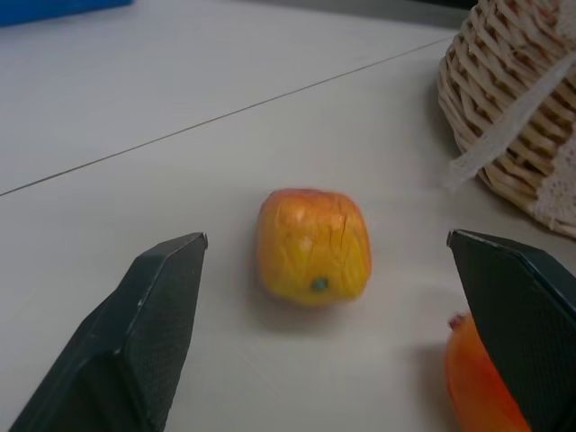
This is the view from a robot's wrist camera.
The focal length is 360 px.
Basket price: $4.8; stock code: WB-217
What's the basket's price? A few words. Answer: It costs $4.8
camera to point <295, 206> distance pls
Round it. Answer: 0.15m
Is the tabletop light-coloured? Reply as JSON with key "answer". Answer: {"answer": "yes"}
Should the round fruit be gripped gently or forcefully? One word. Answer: Gently
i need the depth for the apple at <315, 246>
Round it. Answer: 0.14m
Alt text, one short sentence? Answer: A robot gripper reaches toward fruit on a white table near a wicker basket.
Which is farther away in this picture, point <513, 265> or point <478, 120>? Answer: Point <478, 120>
